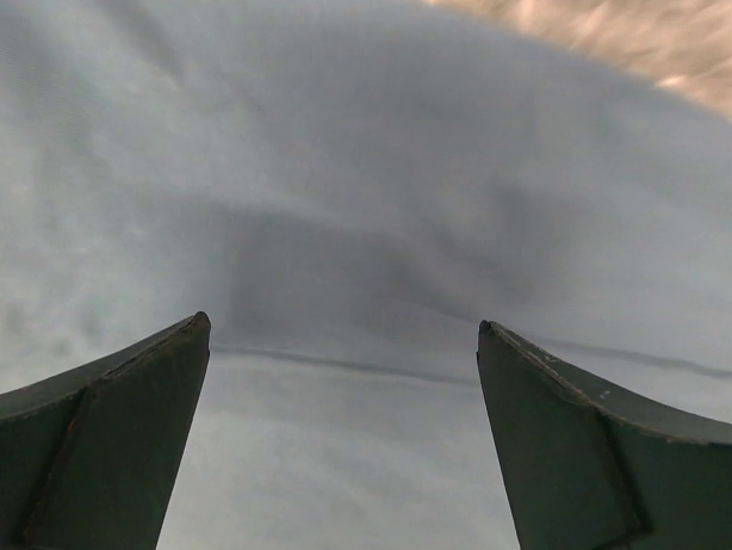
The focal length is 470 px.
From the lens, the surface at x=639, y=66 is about 163 mm away.
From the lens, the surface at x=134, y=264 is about 170 mm away.
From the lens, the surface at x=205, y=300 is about 178 mm away.
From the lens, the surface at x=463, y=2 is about 150 mm away.
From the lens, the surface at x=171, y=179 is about 161 mm away.
